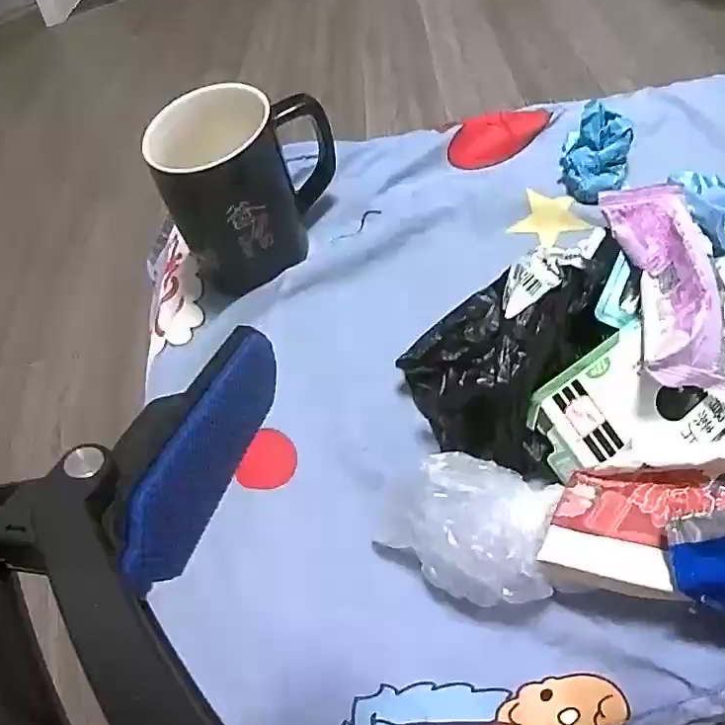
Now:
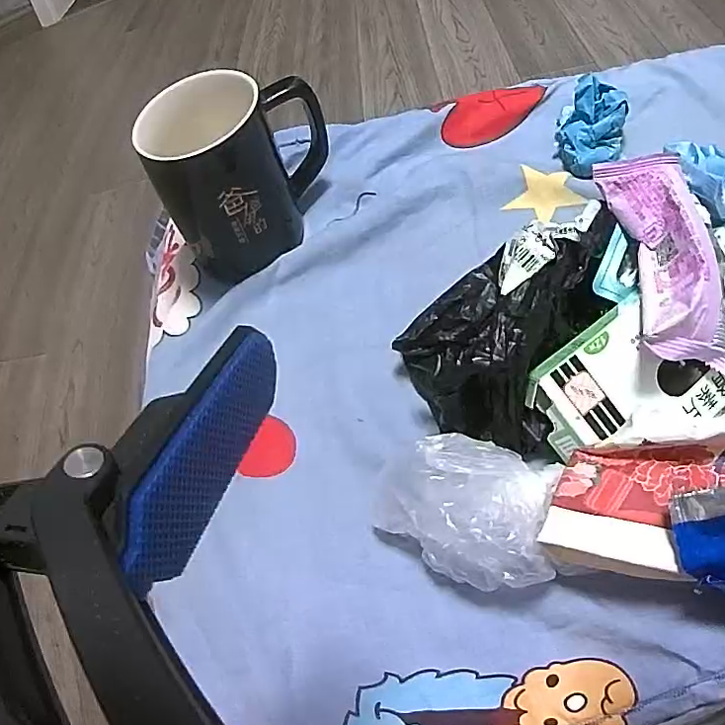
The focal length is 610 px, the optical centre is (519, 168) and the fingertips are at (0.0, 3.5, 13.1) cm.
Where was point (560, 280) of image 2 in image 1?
[565, 305]
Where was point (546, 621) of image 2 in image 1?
[542, 638]
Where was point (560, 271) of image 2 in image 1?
[565, 296]
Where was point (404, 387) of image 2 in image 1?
[406, 405]
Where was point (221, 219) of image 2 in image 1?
[229, 233]
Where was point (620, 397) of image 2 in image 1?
[620, 421]
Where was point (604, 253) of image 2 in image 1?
[607, 280]
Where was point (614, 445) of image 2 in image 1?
[614, 468]
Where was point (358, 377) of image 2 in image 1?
[361, 398]
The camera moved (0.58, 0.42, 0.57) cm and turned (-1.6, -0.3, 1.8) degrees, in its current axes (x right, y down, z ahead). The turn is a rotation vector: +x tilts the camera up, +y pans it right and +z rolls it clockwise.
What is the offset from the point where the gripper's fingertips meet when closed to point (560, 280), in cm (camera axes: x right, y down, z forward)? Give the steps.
Same point in image 1: (565, 305)
Lens distortion: small
With the camera's turn undone = (565, 305) rotated by (1.6, 0.3, -1.8) degrees = (572, 286)
Disparity in x = 572 - 560 = 12 px
Pixels from centre = 572 - 519 = 53 px
Depth = (focal length * move right - pixels from centre * move ahead) / disparity = (610 * 0.58 - 53 * 0.57) / 12 = (353.8 - 30.21) / 12 = 323.59 / 12 = 27.0 cm
Right of the camera = (x - centre x) * depth / focal length = (560 - 519) * 27.0 / 610 = 1.8 cm
Down from the camera = (y - centre y) * depth / focal length = (280 - 168) * 27.0 / 610 = 5.0 cm
From the fingertips = (right, down, depth) - fingertips = (1.8, 5.0, 27.0) - (0.0, 3.5, 13.1) = (1.8, 1.5, 13.9) cm
Between the fingers? no
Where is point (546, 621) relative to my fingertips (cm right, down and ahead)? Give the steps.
Same point in image 1: (542, 638)
Lens distortion: too large to triangulate
Estimated depth ≈ 20.6 cm
Right of the camera ≈ 1.1 cm
Down from the camera ≈ 19.3 cm
From the fingertips = (right, down, depth) - fingertips = (1.1, 19.3, 20.6) - (0.0, 3.5, 13.1) = (1.1, 15.8, 7.5) cm
Between the fingers? no
